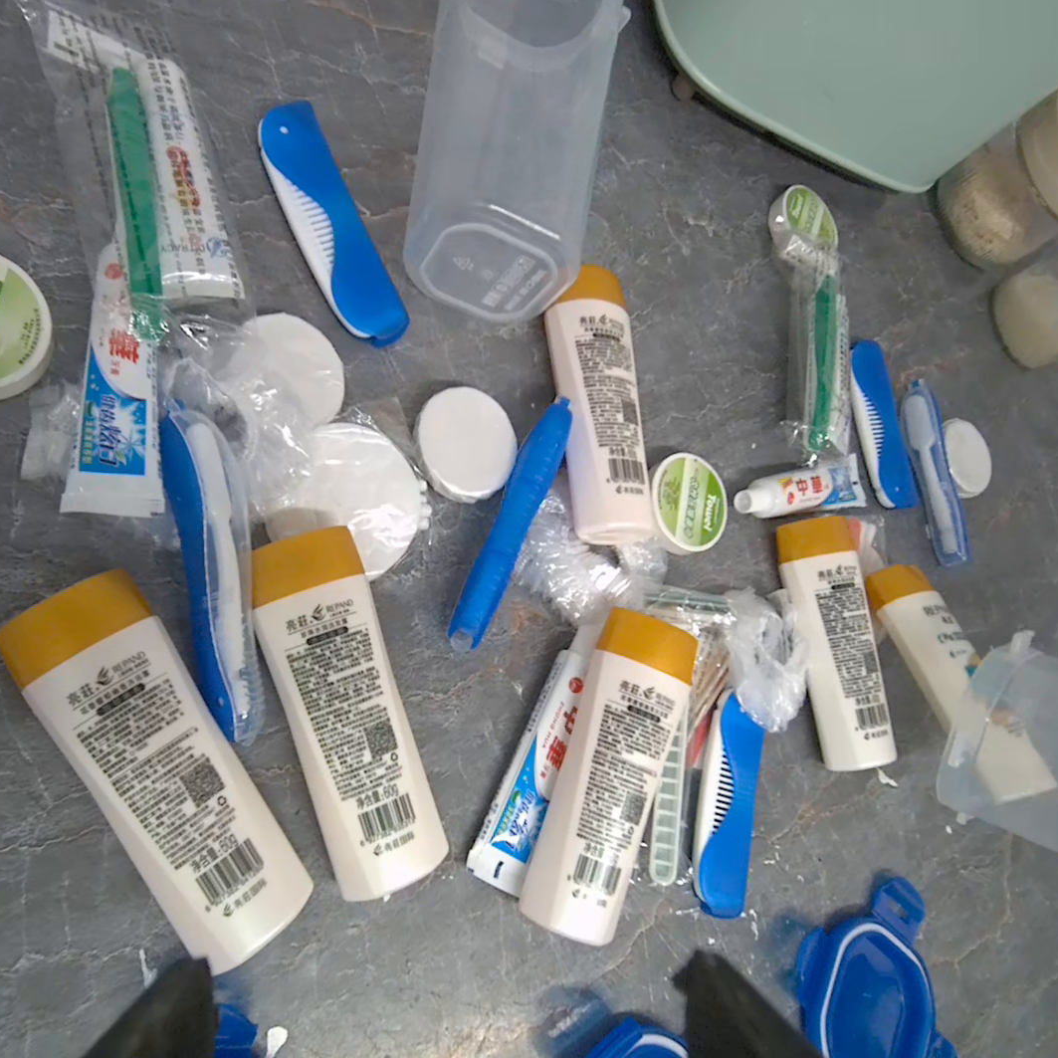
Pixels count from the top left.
longest dimension the cream bottle at (89, 652)
Use centimeters. Round it. Spell it out.
=> twelve centimetres
What is the distance between the camera and the cream bottle at (89, 652), in centimeters? Round it. Spell it out.
=> twenty centimetres
